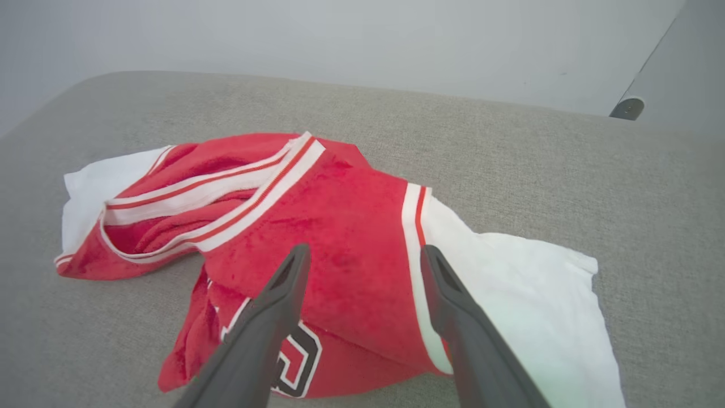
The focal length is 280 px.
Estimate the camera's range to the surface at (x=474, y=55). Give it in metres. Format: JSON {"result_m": 0.444}
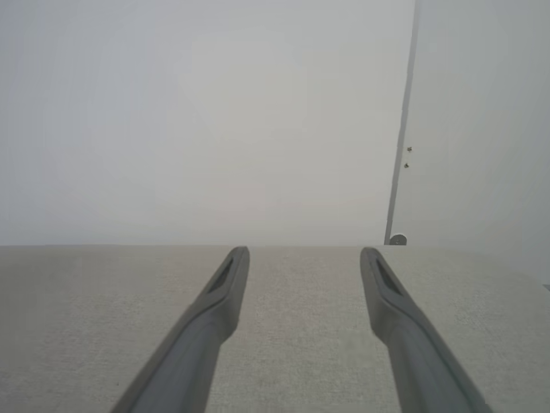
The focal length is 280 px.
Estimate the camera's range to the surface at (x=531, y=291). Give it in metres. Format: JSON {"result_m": 0.318}
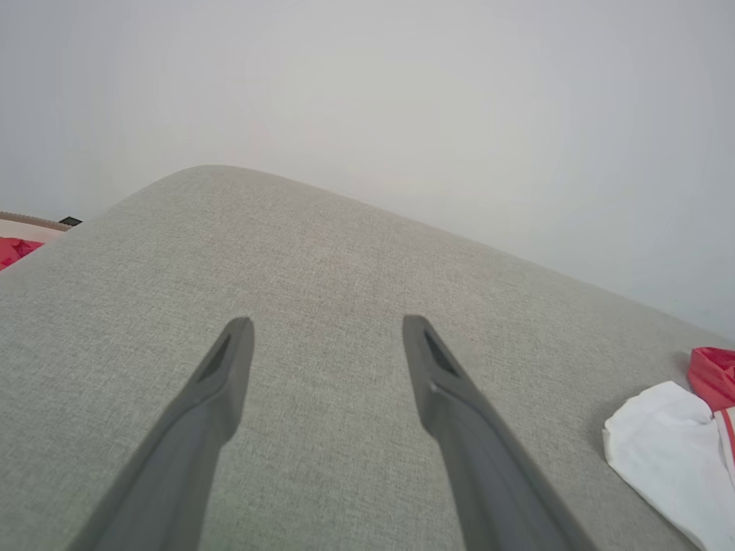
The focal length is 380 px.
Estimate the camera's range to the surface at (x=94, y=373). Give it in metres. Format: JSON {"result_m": 0.190}
